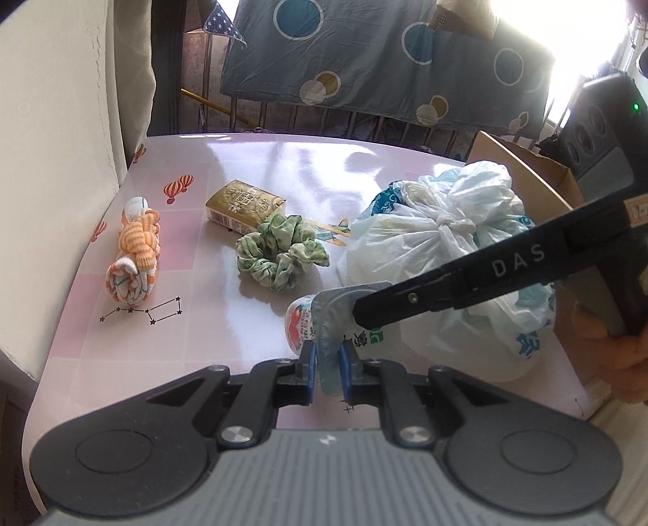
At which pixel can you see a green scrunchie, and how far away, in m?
[282,257], 0.261 m

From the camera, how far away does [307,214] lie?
13.95 inches

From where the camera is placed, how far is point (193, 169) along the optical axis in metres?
0.382

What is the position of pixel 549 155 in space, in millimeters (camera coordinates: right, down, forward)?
(1085, -587, 1080)

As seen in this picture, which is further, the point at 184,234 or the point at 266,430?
the point at 184,234

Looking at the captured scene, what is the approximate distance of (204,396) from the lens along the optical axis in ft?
0.245

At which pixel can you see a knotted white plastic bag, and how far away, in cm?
[438, 239], 24.3 cm

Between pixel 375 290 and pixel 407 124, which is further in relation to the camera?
pixel 407 124

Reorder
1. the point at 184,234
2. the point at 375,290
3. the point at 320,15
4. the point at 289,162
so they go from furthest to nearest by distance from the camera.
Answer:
the point at 320,15, the point at 289,162, the point at 184,234, the point at 375,290

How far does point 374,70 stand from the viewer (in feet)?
3.785

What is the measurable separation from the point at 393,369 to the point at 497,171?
0.280 m

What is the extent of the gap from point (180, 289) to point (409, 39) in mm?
1445

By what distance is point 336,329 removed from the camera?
0.155 meters

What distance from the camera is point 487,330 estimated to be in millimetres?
211

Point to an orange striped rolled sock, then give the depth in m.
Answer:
(136, 259), 0.219 m

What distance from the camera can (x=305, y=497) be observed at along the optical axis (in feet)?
0.140

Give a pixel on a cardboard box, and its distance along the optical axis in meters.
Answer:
[523,170], 0.320 meters

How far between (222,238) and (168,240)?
0.200 ft

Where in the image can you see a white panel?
[61,162]

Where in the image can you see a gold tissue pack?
(245,206)

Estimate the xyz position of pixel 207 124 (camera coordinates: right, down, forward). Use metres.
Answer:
(-0.597, -0.767, 1.304)

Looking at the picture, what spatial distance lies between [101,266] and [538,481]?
350mm

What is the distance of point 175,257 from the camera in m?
0.278
